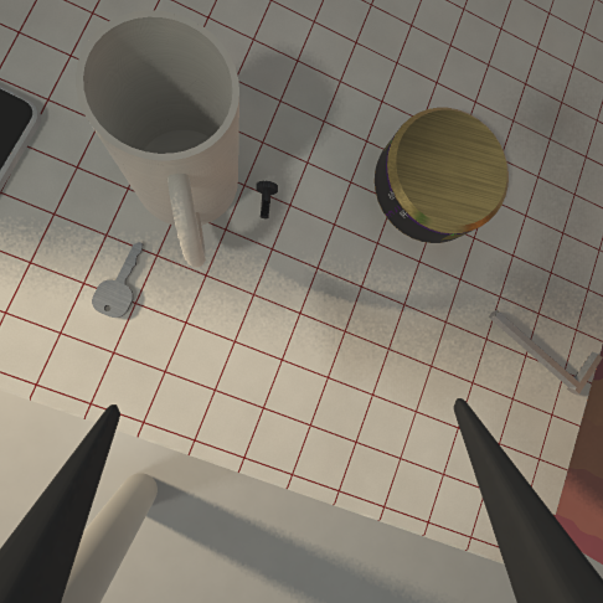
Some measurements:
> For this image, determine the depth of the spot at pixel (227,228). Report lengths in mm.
Approximately 281 millimeters
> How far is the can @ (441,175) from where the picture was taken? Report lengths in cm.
Approximately 27.1 centimeters
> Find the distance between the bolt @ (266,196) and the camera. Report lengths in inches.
Approximately 10.9 inches
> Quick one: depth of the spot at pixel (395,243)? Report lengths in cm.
Approximately 29.9 centimeters
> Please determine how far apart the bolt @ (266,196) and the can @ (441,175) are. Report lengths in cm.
Approximately 11.3 centimeters
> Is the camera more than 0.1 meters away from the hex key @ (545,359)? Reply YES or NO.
YES
